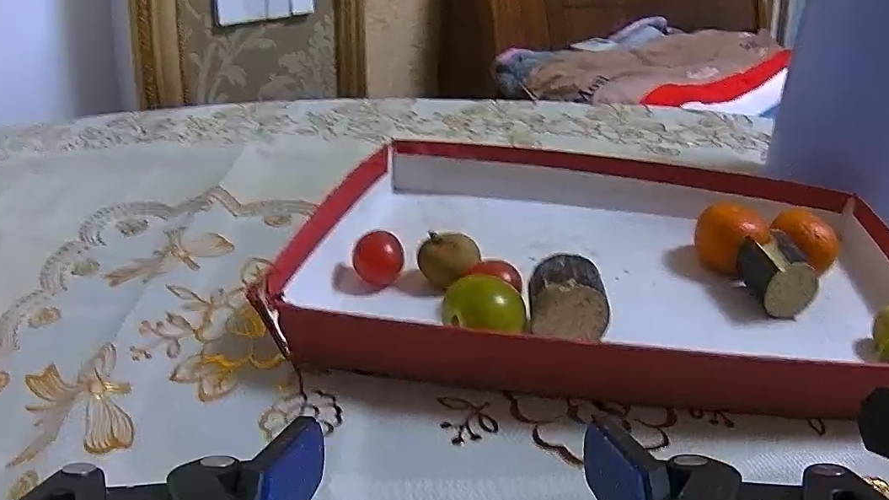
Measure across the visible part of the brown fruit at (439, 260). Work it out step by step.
Actual span ≈ 2.8 cm
Opposite edges: (423, 275), (466, 236)
Span in pixels = sqrt((466 - 423)^2 + (275 - 236)^2) = 58 px
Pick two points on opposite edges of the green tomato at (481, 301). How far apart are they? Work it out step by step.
Actual span ≈ 3.3 cm
Opposite edges: (444, 297), (524, 306)
Span in pixels = sqrt((524 - 444)^2 + (306 - 297)^2) = 81 px
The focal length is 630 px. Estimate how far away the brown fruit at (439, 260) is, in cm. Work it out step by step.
Distance = focal length * actual span / span in pixels = 630 * 2.8 / 58 = 30.4 cm
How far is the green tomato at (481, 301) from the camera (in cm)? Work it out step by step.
Distance = focal length * actual span / span in pixels = 630 * 3.3 / 81 = 25.7 cm
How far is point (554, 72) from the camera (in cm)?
111.9
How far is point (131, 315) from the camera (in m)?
0.28
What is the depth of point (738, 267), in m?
0.31
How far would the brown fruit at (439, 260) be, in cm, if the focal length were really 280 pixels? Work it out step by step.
Distance = focal length * actual span / span in pixels = 280 * 2.8 / 58 = 13.5 cm
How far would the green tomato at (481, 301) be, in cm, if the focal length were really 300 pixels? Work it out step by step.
Distance = focal length * actual span / span in pixels = 300 * 3.3 / 81 = 12.2 cm
